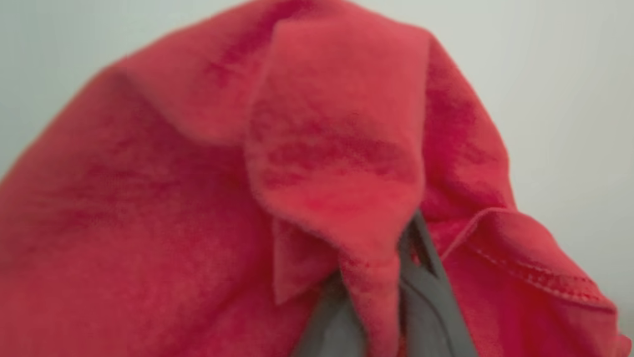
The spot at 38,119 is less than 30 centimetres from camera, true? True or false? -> false
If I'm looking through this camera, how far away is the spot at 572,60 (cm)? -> About 47.4 centimetres.
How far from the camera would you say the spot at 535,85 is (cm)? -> Its depth is about 49.2 centimetres.
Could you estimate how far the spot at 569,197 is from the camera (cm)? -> About 53.2 centimetres from the camera.
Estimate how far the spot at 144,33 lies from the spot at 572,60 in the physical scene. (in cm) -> Estimated: 54.5 centimetres.
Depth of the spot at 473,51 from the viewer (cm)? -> The camera is 49.2 centimetres from the spot at 473,51.
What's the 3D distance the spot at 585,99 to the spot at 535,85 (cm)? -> roughly 7.2 centimetres
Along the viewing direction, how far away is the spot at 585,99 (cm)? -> Close to 48.6 centimetres.
